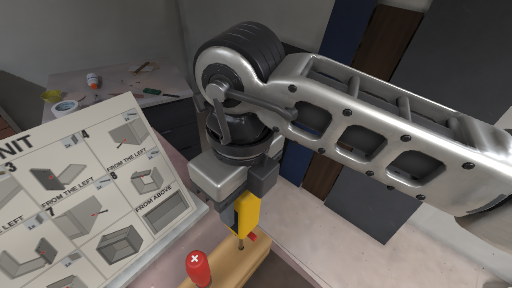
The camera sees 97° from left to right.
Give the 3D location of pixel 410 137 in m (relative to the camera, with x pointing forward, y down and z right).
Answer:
(0.139, -0.004, 0.095)

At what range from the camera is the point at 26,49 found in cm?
138.6

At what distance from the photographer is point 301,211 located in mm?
1570

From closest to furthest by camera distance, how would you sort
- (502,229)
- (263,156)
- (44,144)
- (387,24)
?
1. (502,229)
2. (263,156)
3. (44,144)
4. (387,24)

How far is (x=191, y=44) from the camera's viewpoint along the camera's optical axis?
213.2 centimetres

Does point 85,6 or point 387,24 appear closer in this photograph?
point 387,24

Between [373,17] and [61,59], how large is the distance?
1926 mm

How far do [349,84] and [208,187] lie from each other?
15.2cm

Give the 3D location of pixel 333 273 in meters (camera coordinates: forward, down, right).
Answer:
(1.297, 0.739, 0.442)

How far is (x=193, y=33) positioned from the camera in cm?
203.2

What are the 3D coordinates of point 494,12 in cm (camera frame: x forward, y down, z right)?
(82.2, -47.5, 86.2)

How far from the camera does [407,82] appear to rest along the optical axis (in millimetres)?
1057

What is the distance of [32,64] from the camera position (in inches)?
56.66

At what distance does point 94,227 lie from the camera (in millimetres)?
409

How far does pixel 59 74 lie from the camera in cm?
142.9

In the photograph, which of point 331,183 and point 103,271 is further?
point 331,183

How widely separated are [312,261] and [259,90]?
1424mm

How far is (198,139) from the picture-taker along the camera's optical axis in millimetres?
1627

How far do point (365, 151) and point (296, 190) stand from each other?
157.6cm

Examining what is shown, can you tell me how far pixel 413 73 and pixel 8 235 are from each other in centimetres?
136.3

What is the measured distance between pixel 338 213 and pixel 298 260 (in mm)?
439

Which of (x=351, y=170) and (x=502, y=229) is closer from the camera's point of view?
(x=502, y=229)

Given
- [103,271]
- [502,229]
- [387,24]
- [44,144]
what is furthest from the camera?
[387,24]
